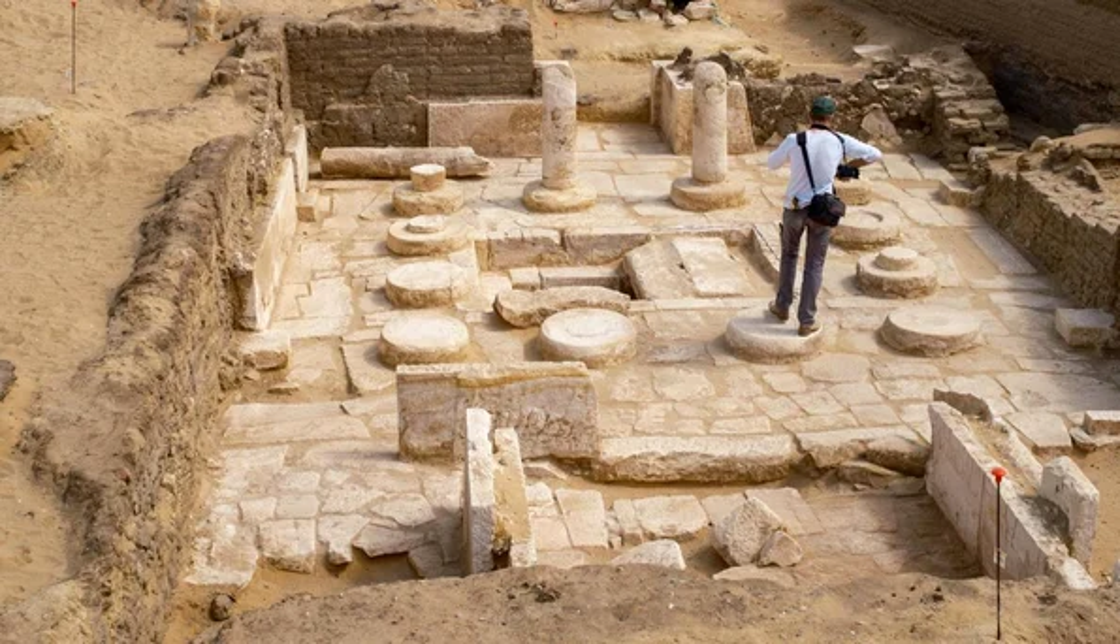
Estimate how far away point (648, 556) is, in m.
6.383
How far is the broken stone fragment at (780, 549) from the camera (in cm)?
714.8
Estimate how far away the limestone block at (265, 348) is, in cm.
928.9
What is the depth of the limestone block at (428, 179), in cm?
1250.0
